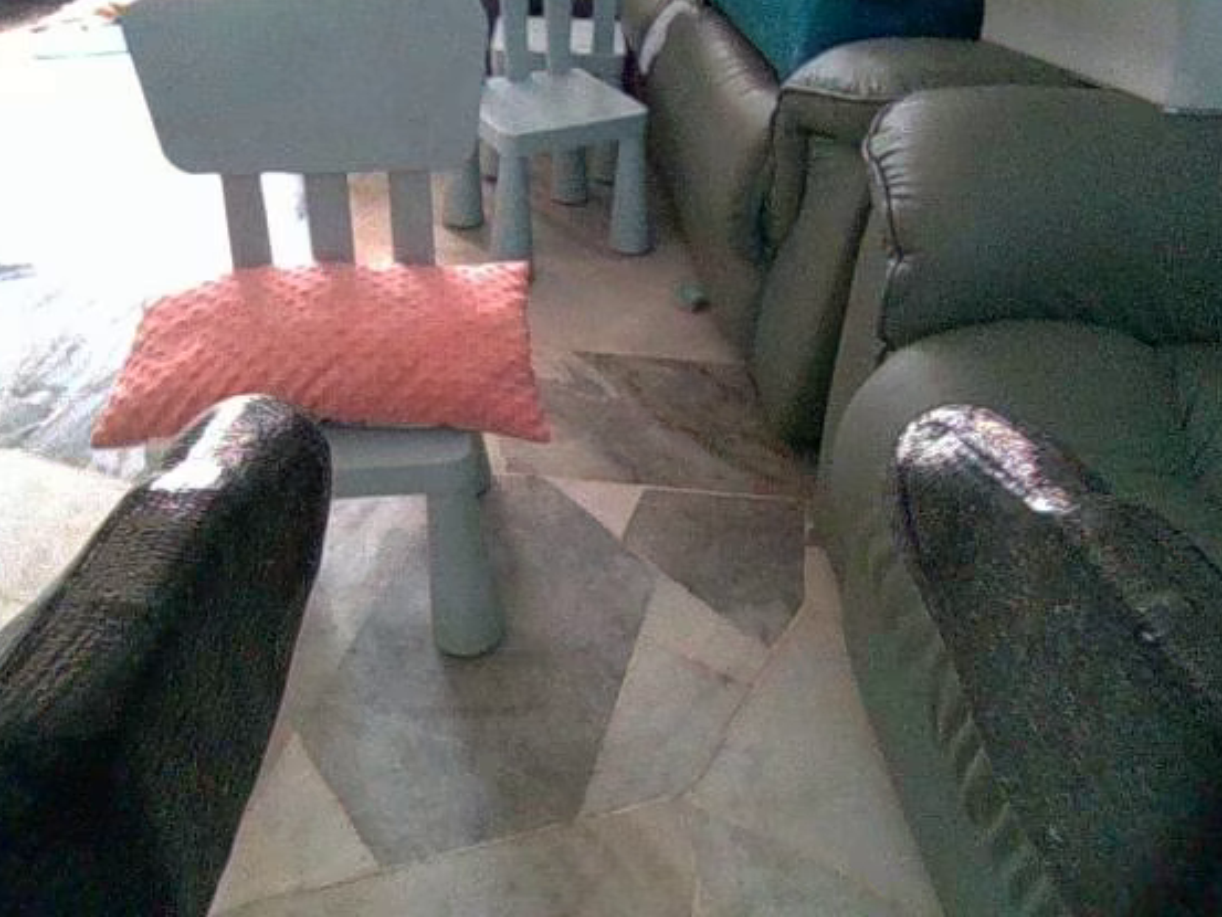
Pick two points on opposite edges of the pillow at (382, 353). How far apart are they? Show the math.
Real size ≈ 40.5 cm
Endpoints: (128, 356), (528, 352)
Apparent size = √((528 − 128)² + (356 − 352)²) = 400 px
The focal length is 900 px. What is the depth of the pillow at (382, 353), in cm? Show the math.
Depth = focal length × real size ÷ apparent size = 900 × 40.5 ÷ 400 = 91.1 cm
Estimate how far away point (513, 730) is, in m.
0.972
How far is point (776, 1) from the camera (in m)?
1.245
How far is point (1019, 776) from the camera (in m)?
0.080
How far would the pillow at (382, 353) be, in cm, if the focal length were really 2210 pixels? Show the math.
Depth = focal length × real size ÷ apparent size = 2210 × 40.5 ÷ 400 = 223.8 cm
